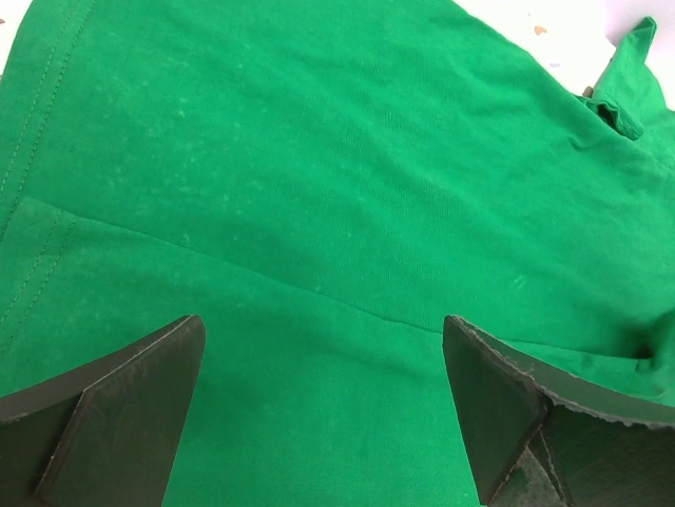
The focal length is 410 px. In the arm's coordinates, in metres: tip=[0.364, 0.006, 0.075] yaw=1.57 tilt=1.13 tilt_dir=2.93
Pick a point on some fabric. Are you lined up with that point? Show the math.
Fabric: pixel (331, 176)
Spot straight below the gripper: (274, 333)
Offset right in the image: about 0.029 m
Offset up in the image: about 0.088 m
Image right, in the arm's axes = (cos(yaw), sin(yaw)) = (cos(1.57), sin(1.57)) = (0.001, 1.000)
Image up, in the arm's axes = (-sin(yaw), cos(yaw)) = (-1.000, 0.001)
Move = offset right * image right + offset up * image up = 0.029 * (0.001, 1.000) + 0.088 * (-1.000, 0.001) = (-0.088, 0.029) m
Goal = tip + move = (0.364, 0.006) + (-0.088, 0.029) = (0.276, 0.035) m
Length of the move = sqrt((-0.088)^2 + 0.029^2) = 0.093 m
Lined up (within 0.02 m)? 0.093 >= 0.02, so no
